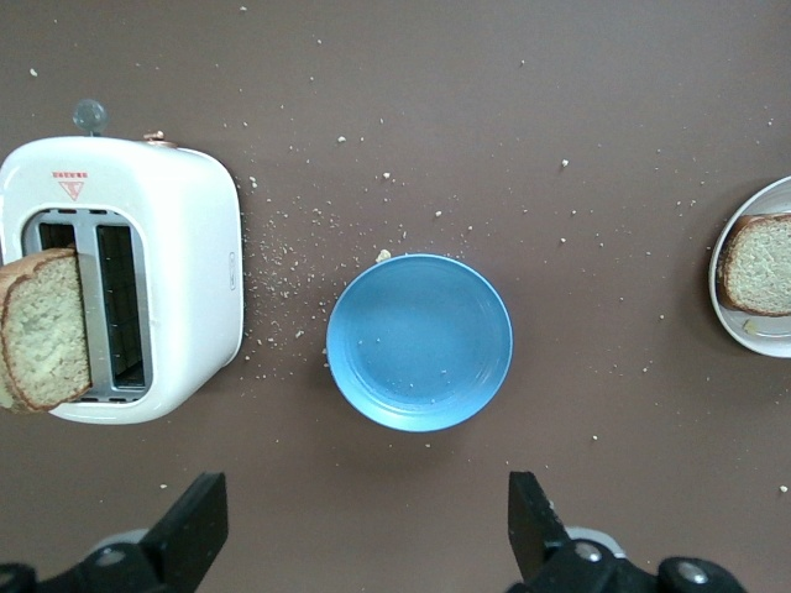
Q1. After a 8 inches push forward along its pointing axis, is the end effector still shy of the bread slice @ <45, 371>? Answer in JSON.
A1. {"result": false}

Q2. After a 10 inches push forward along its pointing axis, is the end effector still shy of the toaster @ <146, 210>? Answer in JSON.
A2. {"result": false}

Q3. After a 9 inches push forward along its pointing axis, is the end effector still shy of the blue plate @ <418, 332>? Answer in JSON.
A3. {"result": true}

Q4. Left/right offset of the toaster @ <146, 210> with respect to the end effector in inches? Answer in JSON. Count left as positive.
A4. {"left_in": 6.7}

